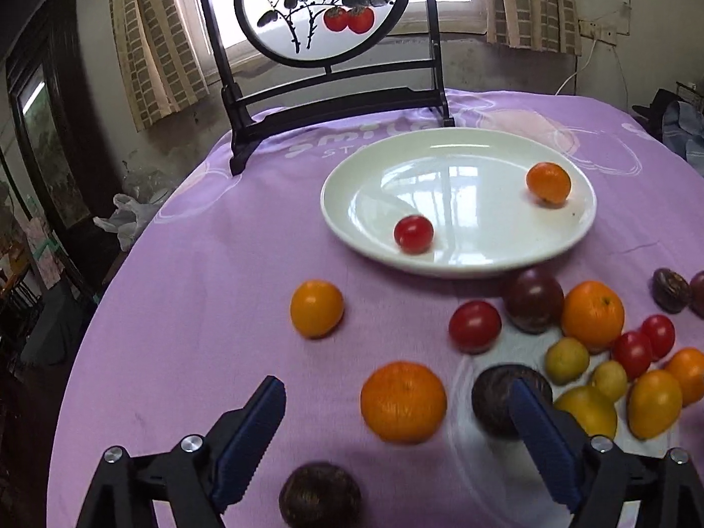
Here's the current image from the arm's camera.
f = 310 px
<question>Loading items starting from the right side of the image, is the red tomato at (475, 326) loaded after or before the dark wrinkled fruit at (321, 499)?</question>
<answer>before</answer>
<question>Asked which side of the dark wrinkled fruit at (321, 499) the red tomato at (475, 326) is on, which answer would be a lie, right or left?</question>
<answer>left</answer>
<question>Ranked by vertical place in the image, with rank 1 nearest the top edge, which of the dark wrinkled fruit at (321, 499) or the red tomato at (475, 326) has the lower-numbered rank?</question>
<answer>the red tomato</answer>
